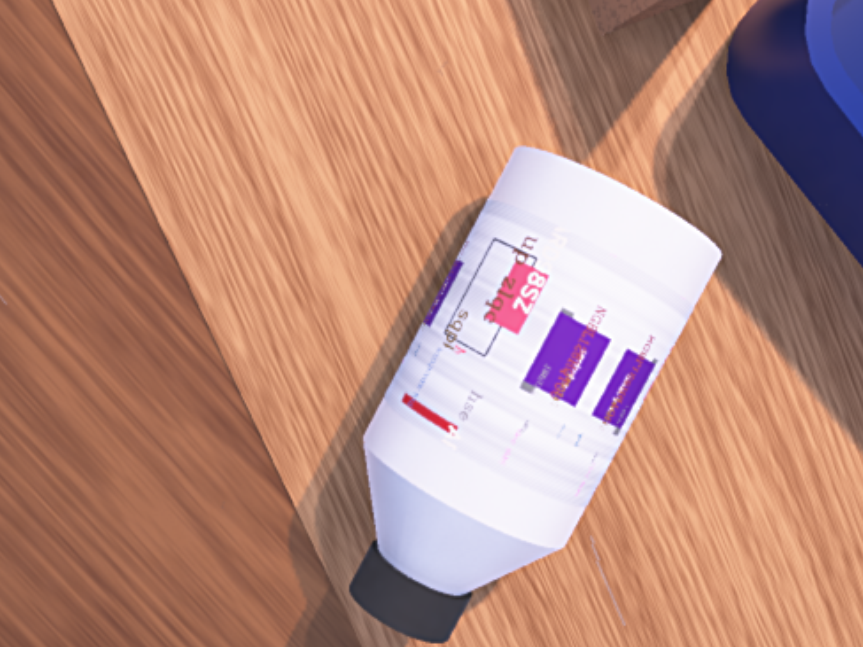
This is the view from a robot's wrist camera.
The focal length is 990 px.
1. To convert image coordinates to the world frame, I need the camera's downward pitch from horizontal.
about 85 degrees
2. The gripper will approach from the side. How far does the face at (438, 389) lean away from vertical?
about 45 degrees
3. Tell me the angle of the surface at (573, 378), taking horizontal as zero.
about 10 degrees
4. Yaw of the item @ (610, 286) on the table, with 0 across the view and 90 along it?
about 62 degrees
